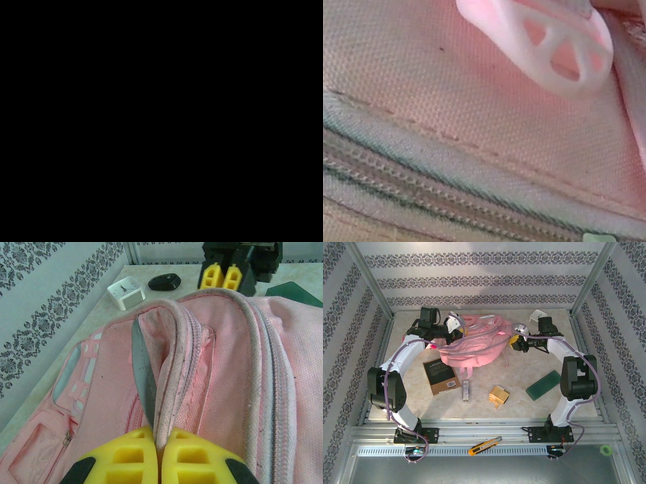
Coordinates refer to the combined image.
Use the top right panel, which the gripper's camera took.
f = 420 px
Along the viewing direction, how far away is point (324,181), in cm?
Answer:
7.9 cm
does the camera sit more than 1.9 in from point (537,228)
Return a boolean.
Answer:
true
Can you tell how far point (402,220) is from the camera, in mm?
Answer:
84 mm
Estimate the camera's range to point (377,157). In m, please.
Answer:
0.081 m
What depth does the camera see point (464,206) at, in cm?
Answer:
8.6 cm
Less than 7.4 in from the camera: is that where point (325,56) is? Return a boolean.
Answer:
true
